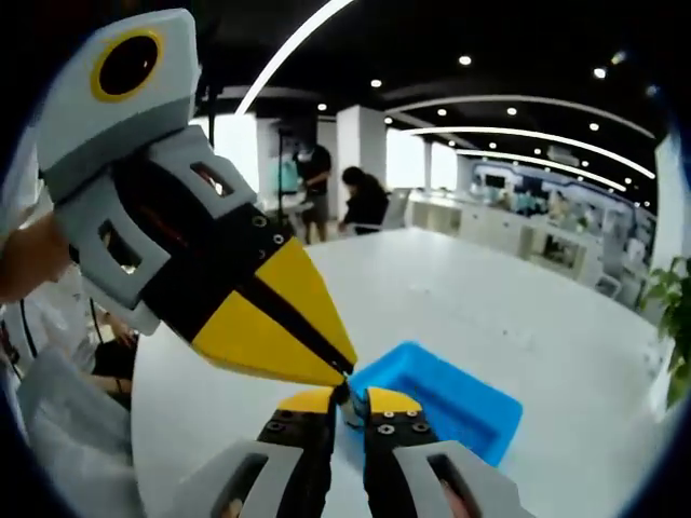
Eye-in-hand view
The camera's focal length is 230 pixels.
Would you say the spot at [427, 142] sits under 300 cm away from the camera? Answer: No.
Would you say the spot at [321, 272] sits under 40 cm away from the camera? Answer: No.
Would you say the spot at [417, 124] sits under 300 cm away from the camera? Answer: No.
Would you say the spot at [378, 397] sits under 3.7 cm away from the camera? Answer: No.
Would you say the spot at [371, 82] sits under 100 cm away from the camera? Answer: No.
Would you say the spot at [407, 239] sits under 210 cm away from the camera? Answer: Yes.
